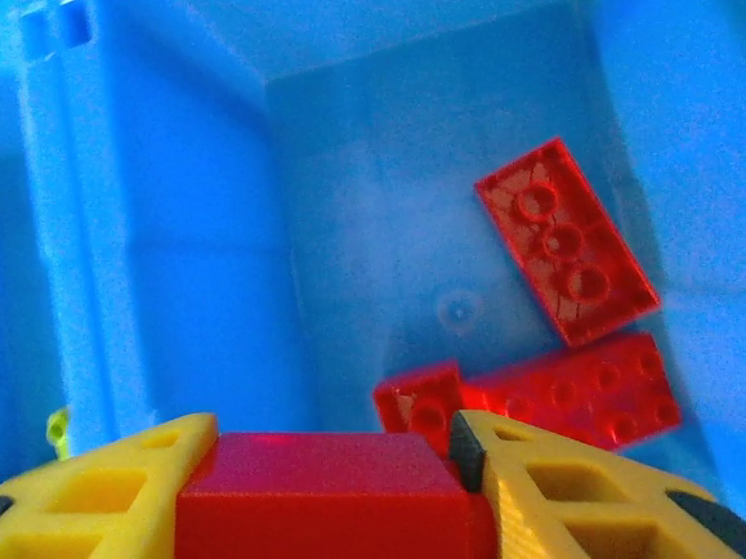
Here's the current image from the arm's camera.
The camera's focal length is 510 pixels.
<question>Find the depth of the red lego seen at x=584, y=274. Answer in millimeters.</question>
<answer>169 millimeters</answer>
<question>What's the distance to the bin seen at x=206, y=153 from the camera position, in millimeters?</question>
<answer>154 millimeters</answer>
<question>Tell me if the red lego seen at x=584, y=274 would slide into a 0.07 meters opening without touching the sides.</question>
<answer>yes</answer>
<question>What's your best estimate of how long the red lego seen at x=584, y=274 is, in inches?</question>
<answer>2.5 inches</answer>
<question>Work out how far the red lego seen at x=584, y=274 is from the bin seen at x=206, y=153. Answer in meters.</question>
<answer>0.130 meters</answer>
